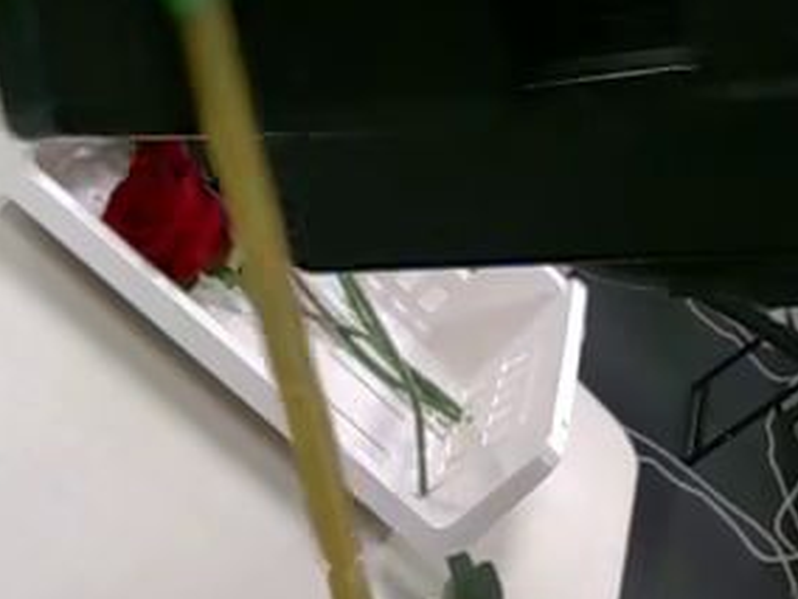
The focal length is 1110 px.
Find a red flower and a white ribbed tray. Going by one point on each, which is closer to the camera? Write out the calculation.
Red flower: pixel (164, 203), depth ~ 63.1 cm
White ribbed tray: pixel (512, 352), depth ~ 84.0 cm
Comparison: 63.1 < 84.0
Closer to the camera: red flower
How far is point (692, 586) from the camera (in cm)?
274.9
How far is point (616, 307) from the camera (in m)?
3.643
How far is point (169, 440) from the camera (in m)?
0.611
